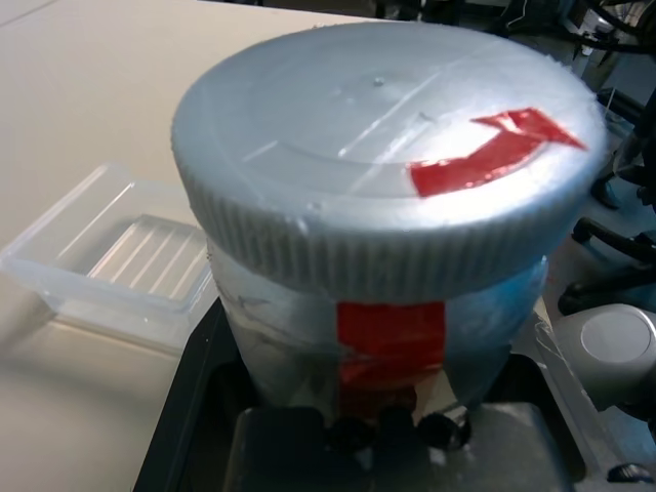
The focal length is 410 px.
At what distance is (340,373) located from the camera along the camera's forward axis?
65mm

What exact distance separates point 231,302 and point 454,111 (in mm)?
48

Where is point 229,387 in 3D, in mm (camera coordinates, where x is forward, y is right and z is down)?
(81, -20, 28)

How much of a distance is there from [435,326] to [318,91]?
4.1 cm

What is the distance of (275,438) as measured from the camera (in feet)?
0.200

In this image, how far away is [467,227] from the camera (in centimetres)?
4.8

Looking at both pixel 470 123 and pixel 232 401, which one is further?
pixel 232 401

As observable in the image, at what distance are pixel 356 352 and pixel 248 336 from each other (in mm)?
21

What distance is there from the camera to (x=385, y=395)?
66 millimetres

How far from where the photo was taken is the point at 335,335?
0.199ft

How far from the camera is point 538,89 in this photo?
64 mm

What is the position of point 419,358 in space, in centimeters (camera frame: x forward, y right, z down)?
(6.2, 1.4, 1.7)

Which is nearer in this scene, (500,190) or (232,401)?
(500,190)

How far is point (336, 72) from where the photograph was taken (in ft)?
0.229

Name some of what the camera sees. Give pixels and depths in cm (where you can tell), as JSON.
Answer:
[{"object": "box", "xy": [118, 256]}, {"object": "lid", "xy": [379, 142], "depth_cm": 5.7}]

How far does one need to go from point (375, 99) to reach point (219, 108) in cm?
2.5

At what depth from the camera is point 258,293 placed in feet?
0.205
